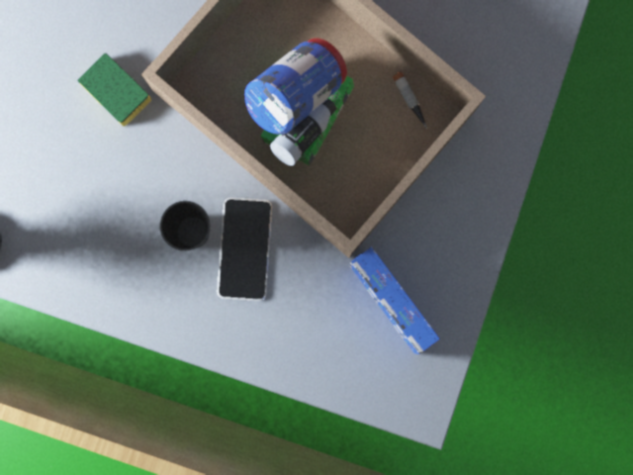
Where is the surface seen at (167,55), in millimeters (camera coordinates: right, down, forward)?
(-216, -264, 1763)

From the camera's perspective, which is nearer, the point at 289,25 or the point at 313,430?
the point at 289,25

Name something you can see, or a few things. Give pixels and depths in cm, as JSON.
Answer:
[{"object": "bottle", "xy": [303, 134], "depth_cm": 174.5}, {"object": "box", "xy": [394, 301], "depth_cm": 175.9}]

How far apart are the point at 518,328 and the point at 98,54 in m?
1.103

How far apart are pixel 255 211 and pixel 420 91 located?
31.6 centimetres

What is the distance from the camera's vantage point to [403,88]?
186.2 cm

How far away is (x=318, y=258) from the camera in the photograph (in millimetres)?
1859

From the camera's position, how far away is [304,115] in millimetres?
1702

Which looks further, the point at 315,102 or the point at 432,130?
the point at 432,130

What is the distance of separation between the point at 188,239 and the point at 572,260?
3.287 ft

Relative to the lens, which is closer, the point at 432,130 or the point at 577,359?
the point at 432,130

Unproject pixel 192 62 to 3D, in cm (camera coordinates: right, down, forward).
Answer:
(-19.3, -27.1, 188.1)

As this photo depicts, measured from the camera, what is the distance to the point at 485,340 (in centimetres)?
252.7

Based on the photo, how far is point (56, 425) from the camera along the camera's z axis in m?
1.633

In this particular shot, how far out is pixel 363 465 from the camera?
2.506 meters

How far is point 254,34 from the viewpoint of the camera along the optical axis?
1885mm

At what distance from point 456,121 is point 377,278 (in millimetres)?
255

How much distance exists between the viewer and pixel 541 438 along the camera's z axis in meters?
2.510
